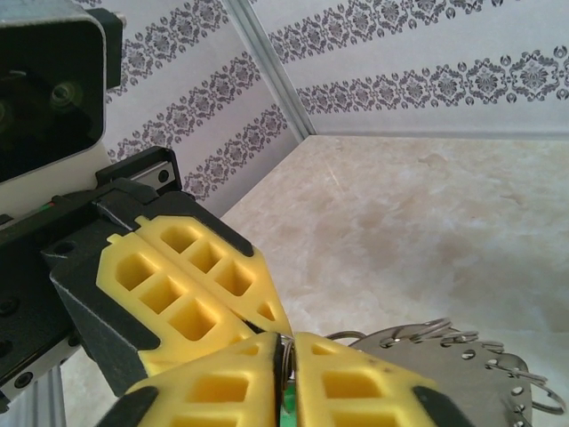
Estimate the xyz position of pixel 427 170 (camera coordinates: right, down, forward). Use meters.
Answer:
(0.217, -0.071, 0.531)

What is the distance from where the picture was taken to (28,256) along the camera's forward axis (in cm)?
10.5

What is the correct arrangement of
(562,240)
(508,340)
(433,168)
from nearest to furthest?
(508,340) → (562,240) → (433,168)

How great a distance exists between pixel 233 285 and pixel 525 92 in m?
0.530

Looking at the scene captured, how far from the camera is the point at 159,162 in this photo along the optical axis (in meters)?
0.158

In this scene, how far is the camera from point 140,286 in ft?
0.325

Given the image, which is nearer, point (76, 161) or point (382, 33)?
point (76, 161)

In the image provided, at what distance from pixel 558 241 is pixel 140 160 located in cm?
39.2

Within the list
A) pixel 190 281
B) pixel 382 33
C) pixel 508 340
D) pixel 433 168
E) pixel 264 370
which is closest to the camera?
pixel 264 370

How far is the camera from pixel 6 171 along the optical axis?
10.0 centimetres

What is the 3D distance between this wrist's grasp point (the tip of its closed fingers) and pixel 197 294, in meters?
0.030

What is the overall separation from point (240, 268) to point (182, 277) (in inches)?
0.76

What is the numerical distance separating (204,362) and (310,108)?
0.818 m

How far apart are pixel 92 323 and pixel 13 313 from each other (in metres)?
0.034

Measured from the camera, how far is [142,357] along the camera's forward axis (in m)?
0.087

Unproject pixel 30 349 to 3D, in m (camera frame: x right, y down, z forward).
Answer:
(-0.087, 0.045, 0.118)

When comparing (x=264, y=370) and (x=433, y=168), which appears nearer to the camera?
(x=264, y=370)

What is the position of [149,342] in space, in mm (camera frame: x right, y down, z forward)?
(-35, 32, 89)

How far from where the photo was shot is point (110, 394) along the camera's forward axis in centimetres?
50.8

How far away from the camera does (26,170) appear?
0.105 m

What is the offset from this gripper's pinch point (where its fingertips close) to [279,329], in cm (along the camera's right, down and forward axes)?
(-0.2, -0.2, 1.0)

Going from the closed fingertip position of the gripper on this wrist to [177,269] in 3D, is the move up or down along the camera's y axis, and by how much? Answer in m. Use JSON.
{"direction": "up", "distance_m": 0.020}

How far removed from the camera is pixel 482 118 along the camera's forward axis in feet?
1.775

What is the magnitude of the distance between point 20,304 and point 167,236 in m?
0.050

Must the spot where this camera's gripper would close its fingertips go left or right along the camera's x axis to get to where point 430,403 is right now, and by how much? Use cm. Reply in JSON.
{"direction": "right", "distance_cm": 2.4}

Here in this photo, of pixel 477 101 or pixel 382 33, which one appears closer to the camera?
pixel 477 101

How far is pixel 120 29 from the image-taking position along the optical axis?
0.102 meters
